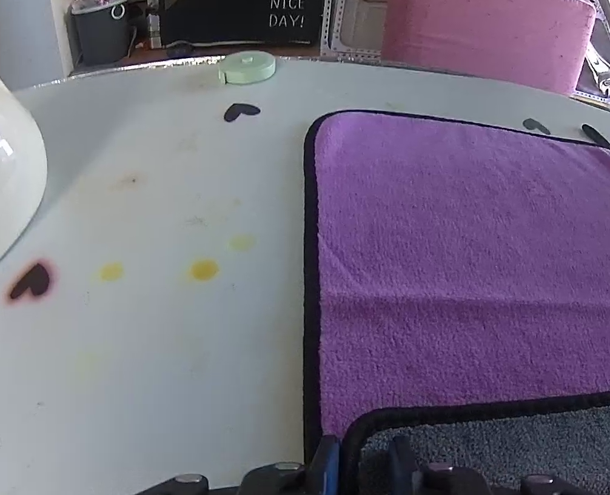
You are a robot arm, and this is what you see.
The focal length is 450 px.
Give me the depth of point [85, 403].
roughly 0.173 m

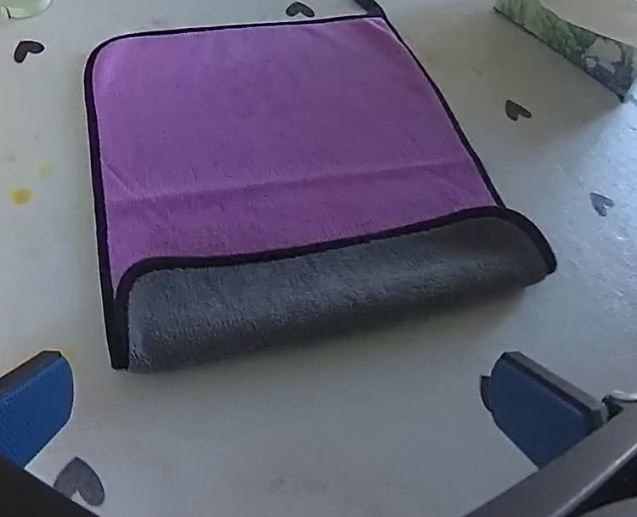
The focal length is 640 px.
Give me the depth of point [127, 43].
roughly 0.502 m

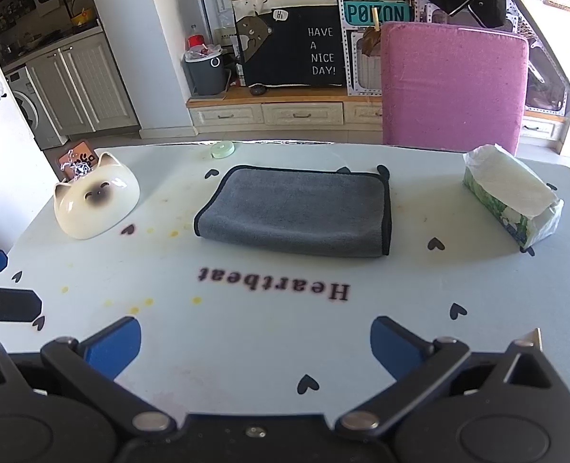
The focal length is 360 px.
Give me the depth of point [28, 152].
roughly 1.093 m

